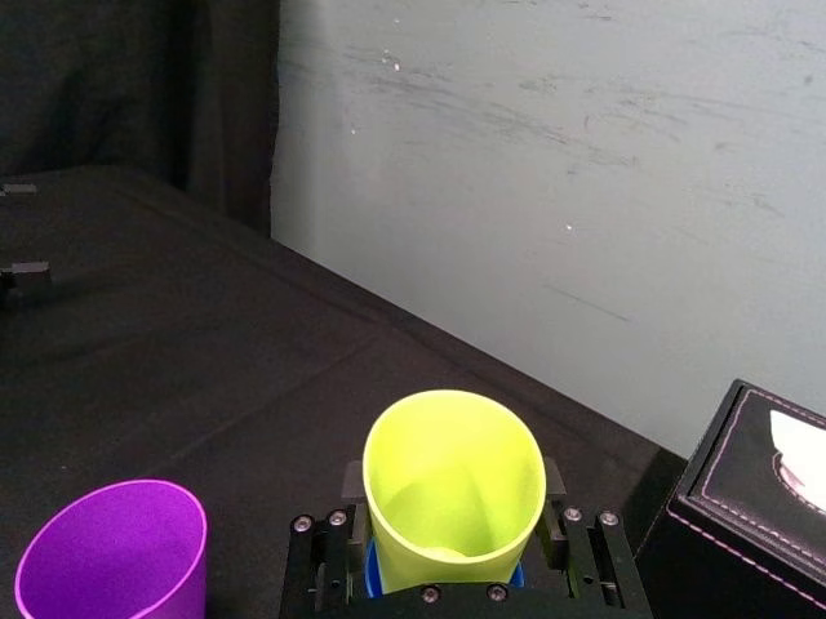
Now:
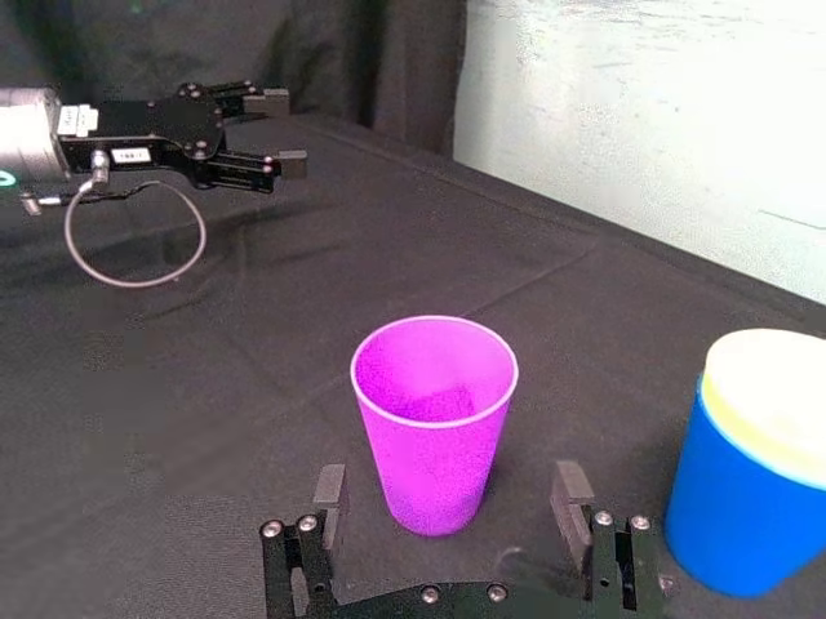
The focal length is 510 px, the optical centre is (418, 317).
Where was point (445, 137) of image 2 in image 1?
[264, 197]
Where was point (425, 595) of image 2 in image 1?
on the gripper
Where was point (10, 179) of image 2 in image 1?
out of view
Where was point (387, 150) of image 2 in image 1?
[192, 217]
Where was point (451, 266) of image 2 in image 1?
[230, 363]
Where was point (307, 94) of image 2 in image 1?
[108, 146]
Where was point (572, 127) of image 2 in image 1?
[387, 194]
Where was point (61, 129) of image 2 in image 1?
out of view
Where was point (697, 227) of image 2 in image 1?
[494, 294]
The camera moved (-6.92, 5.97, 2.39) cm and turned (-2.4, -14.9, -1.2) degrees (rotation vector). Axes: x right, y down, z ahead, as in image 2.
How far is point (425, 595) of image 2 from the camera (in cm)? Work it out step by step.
Match in image 1: it moves with the camera, so can't triangulate
Depth by eye ≈ 12.4 cm
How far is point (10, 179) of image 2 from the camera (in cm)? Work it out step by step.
Match in image 1: out of view, so can't triangulate
Depth by eye ≈ 30.8 cm
